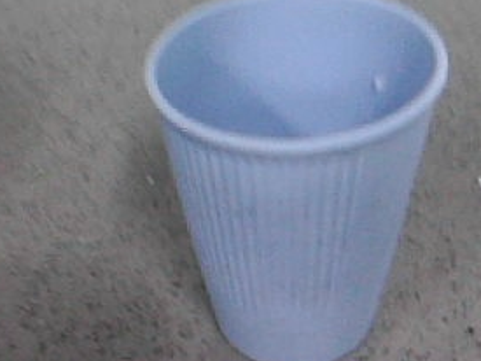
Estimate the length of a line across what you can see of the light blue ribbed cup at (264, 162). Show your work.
Actual size ≈ 7.2 cm
Endpoints: (163, 131), (407, 206)
Size in pixels = √((407 − 163)² + (206 − 131)²) = 255 px
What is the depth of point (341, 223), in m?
0.227
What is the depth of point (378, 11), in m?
0.252
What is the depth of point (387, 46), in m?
0.255
